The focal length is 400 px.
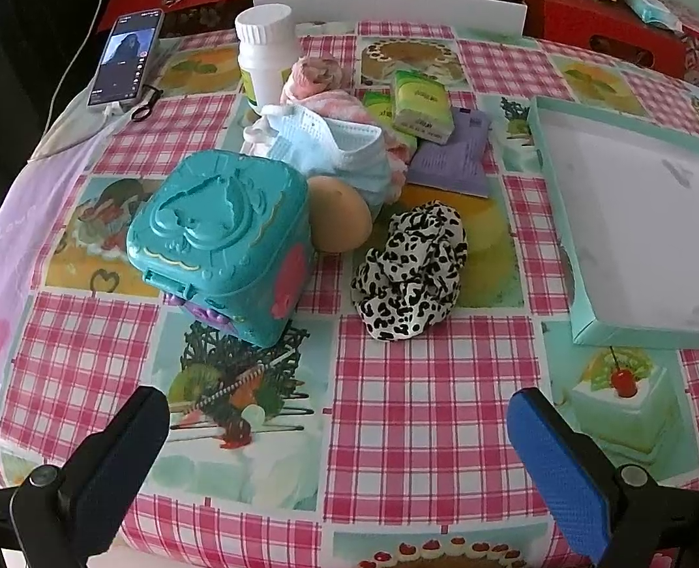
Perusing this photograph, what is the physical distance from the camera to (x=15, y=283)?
0.835ft

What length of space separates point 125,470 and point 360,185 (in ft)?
0.62

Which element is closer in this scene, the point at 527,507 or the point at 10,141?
the point at 527,507

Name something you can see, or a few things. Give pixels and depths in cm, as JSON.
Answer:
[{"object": "pink cloth", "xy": [319, 79], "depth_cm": 29.0}, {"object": "purple packet", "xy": [451, 154], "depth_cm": 28.8}, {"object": "phone", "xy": [128, 57], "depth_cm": 38.4}, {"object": "tan sponge", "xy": [340, 214], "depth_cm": 22.4}, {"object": "white bottle", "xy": [265, 54], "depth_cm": 28.7}, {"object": "leopard-print scrunchie", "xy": [411, 277], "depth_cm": 22.0}]

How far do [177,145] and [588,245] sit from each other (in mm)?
358

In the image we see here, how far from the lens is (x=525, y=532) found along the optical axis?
0.17 metres

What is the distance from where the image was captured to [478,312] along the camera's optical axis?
9.45 inches

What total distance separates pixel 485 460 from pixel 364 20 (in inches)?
21.97

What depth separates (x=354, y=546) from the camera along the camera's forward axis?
0.17m

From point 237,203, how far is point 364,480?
0.491ft

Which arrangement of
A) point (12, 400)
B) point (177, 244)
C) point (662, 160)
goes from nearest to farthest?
point (177, 244), point (12, 400), point (662, 160)

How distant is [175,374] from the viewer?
225 mm

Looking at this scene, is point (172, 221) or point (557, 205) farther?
point (557, 205)

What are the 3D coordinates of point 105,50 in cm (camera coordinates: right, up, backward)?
(-31.4, 30.3, -38.4)

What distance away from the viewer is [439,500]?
179 millimetres

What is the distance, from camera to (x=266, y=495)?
0.18m

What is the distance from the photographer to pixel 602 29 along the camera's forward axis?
46.3 centimetres

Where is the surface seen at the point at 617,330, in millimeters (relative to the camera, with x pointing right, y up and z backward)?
(163, -29, -203)
